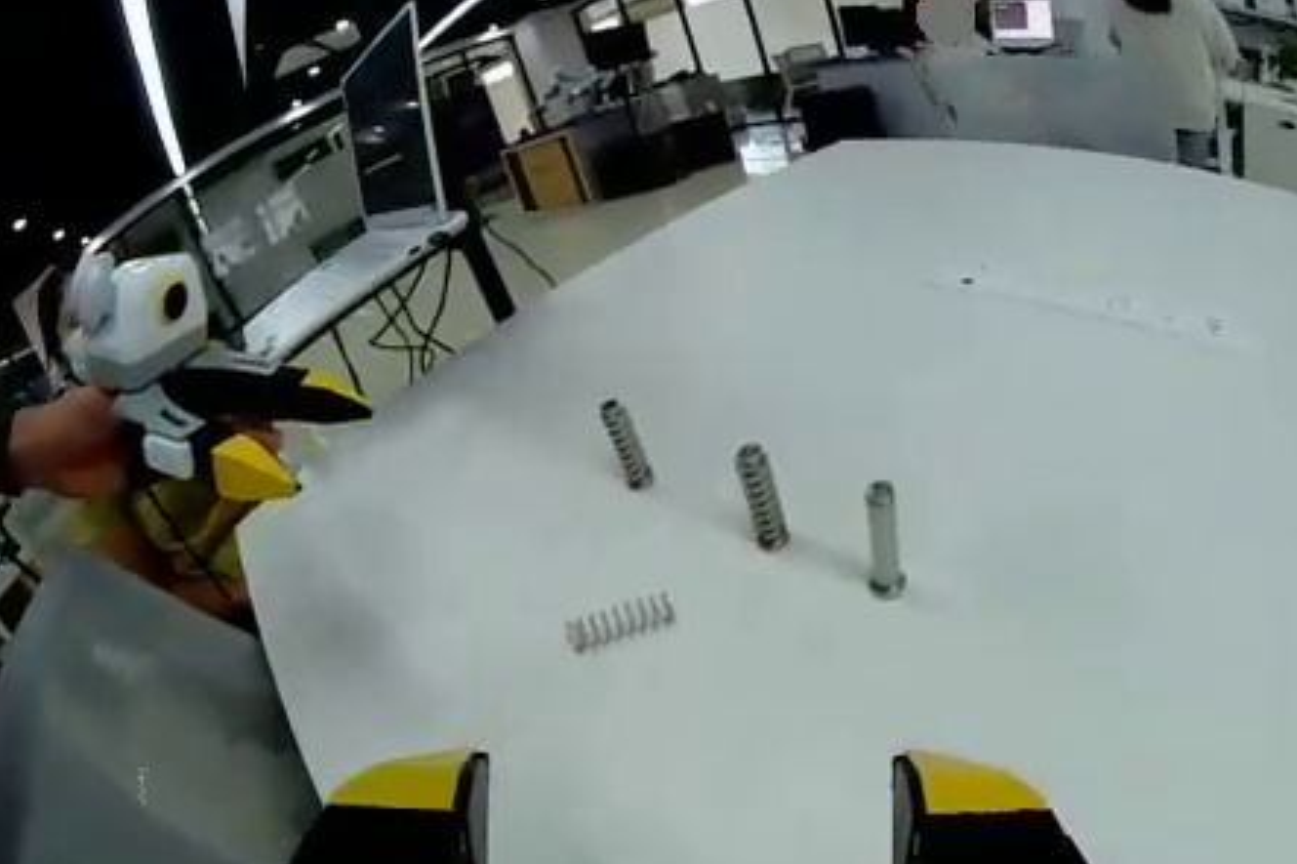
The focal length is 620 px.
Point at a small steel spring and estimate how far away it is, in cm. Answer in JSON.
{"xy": [610, 625], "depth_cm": 30.1}
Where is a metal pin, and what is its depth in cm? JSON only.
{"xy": [882, 522], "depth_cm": 24.0}
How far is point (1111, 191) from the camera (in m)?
0.58
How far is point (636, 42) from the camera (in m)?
4.17
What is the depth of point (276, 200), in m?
4.47
